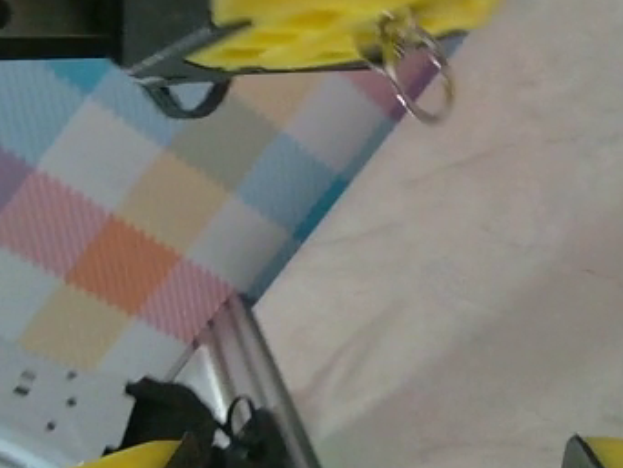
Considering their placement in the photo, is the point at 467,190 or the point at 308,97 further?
the point at 308,97

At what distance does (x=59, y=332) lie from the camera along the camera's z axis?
2.579 feet

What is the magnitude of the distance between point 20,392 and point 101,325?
1.183 feet

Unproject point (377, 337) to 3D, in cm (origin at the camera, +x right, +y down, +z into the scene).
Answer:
(5.3, 8.1, 56.5)

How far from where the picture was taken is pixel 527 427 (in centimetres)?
40.6

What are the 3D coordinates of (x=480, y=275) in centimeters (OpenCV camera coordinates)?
(12.1, 3.0, 50.7)

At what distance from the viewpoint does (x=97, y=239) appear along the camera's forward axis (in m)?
0.760

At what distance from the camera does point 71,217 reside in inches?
29.29

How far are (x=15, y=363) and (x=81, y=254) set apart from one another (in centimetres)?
32.7

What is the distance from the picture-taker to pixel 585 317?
0.414 meters

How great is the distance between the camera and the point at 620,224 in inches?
16.88

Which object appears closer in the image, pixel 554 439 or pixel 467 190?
pixel 554 439

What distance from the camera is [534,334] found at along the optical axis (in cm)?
43.9

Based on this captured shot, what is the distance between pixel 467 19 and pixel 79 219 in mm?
687

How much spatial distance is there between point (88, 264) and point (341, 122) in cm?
30.7

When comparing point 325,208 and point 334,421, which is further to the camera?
point 325,208

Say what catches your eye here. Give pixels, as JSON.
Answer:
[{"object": "key", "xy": [416, 82]}]

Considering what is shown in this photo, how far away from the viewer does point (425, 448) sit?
1.512 feet
